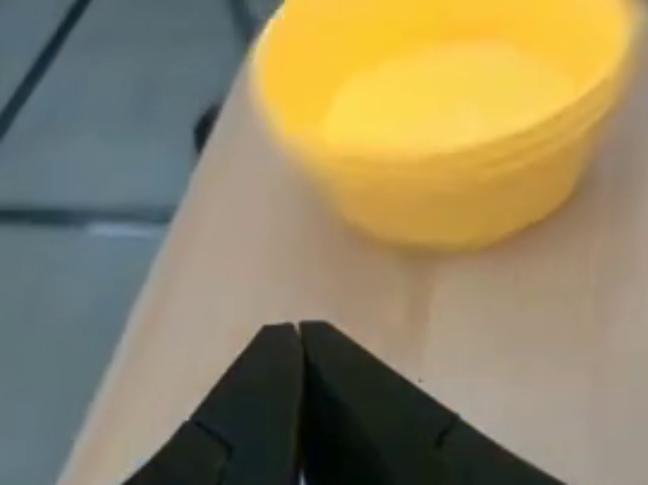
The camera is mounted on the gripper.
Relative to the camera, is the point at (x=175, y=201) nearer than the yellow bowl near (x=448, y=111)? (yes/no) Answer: no
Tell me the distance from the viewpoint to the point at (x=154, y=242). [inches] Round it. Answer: around 68 inches
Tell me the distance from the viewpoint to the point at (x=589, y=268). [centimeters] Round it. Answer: around 25 centimeters
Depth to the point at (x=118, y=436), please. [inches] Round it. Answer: around 10 inches
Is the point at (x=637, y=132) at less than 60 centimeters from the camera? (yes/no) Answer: yes
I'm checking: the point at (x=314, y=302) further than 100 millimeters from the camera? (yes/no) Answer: yes
